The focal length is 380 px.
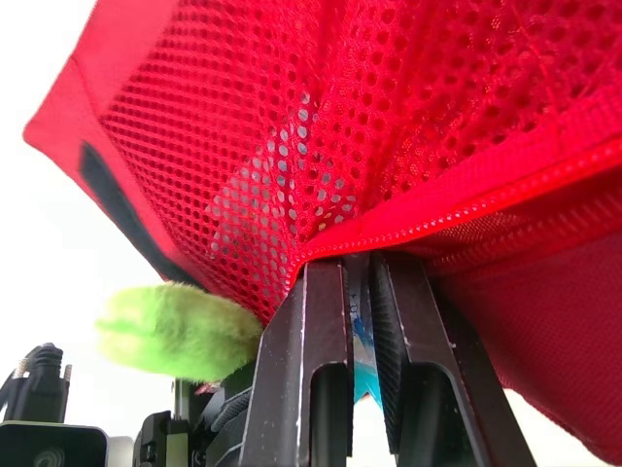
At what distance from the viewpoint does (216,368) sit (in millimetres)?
118

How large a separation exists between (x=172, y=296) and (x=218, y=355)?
0.91 inches

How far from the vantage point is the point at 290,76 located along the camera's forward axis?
9.7cm

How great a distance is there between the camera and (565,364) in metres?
0.073

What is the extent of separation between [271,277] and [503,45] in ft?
0.273

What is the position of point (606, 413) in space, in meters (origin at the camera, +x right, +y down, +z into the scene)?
(0.055, 0.034, 0.069)

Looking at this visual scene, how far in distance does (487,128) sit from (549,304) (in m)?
0.035

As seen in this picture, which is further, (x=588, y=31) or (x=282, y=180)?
(x=282, y=180)

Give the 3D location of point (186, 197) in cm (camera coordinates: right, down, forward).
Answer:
(-4.4, -1.1, 13.1)

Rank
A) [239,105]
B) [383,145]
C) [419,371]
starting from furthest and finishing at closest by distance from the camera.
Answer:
1. [239,105]
2. [383,145]
3. [419,371]

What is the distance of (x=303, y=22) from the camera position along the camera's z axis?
90 millimetres

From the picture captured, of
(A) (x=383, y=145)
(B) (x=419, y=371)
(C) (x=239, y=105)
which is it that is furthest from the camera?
(C) (x=239, y=105)

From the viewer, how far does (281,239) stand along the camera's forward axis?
11.2 cm

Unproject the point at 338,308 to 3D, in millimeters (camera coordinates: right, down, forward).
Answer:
(5, 14, 66)

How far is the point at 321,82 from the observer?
0.088m

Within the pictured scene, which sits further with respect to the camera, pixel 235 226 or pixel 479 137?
pixel 235 226

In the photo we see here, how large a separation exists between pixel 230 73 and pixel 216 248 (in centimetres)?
5.6

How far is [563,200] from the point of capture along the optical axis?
60mm

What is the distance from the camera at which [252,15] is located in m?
0.106

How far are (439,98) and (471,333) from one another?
0.047 m

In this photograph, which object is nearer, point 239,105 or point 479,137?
point 479,137

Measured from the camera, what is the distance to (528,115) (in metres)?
0.066

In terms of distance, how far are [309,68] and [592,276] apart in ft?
0.239
